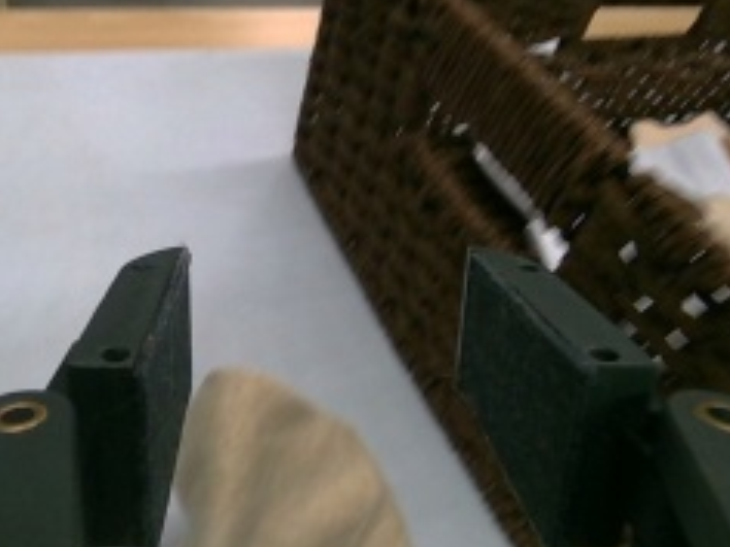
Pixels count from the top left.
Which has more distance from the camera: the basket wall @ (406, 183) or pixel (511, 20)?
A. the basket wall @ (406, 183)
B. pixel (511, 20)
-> B. pixel (511, 20)
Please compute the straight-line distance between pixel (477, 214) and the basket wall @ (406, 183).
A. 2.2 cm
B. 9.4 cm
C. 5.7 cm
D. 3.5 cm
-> D. 3.5 cm
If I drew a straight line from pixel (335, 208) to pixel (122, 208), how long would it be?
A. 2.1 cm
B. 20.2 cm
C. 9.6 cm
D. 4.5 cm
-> C. 9.6 cm
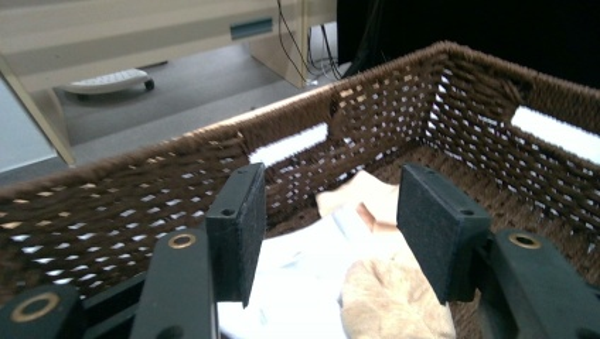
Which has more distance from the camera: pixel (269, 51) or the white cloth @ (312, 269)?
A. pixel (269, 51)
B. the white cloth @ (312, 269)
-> A. pixel (269, 51)
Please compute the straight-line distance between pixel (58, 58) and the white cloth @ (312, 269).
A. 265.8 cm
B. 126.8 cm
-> B. 126.8 cm
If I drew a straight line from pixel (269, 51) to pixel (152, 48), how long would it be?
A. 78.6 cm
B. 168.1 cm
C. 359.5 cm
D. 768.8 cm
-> A. 78.6 cm
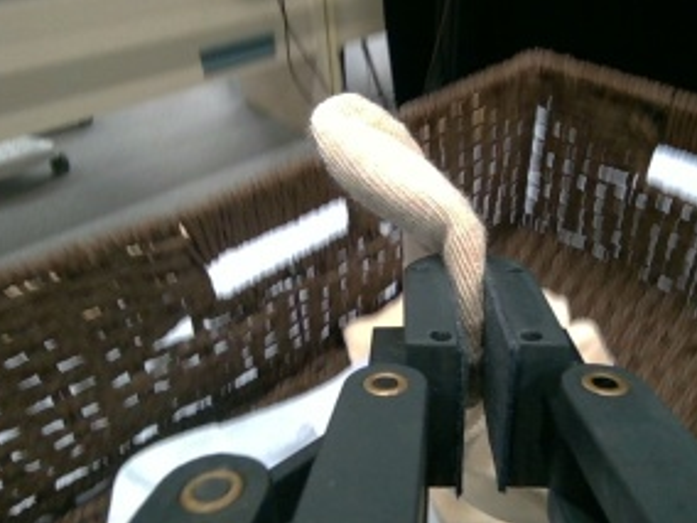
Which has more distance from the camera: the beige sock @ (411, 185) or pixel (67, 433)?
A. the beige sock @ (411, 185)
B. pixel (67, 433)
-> B. pixel (67, 433)
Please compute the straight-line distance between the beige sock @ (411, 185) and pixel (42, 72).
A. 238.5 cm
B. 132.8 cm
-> B. 132.8 cm
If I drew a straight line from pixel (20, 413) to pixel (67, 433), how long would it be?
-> 2.2 cm.
